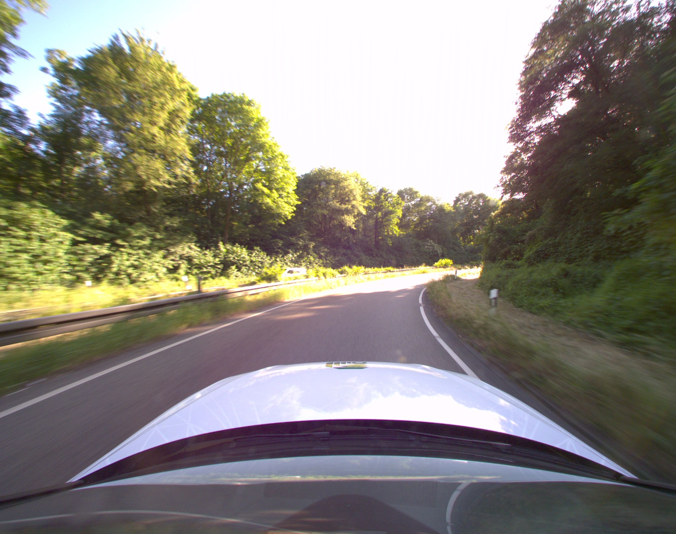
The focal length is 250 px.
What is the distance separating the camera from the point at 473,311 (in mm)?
5520

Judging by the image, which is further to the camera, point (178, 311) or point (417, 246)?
point (417, 246)

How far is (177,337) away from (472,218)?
8172cm

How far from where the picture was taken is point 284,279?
13279 mm

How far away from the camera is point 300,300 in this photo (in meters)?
10.9

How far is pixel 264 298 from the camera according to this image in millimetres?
9957

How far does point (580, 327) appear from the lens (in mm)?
6325

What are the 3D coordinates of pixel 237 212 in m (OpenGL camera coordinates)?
(-12.17, 6.07, -29.25)

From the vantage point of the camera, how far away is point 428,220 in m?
62.6

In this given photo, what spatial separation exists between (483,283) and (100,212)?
2800 centimetres

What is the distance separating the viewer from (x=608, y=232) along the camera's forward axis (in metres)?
9.53

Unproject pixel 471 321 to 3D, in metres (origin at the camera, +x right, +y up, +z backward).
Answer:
(2.82, -1.22, -5.56)

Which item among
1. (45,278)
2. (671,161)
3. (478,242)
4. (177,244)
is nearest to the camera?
(671,161)

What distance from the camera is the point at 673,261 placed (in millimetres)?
5369

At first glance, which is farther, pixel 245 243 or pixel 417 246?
pixel 417 246

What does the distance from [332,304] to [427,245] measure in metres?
56.0

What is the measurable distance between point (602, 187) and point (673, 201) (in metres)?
8.68

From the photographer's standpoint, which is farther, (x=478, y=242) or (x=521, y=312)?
(x=478, y=242)

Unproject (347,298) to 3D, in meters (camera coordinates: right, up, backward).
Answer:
(0.23, -1.51, -11.59)

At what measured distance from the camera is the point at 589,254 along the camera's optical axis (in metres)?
12.3

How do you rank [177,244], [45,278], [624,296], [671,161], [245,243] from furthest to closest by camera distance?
[245,243] → [177,244] → [45,278] → [624,296] → [671,161]

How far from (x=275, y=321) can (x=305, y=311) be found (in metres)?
1.72

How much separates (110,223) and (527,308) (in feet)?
81.1
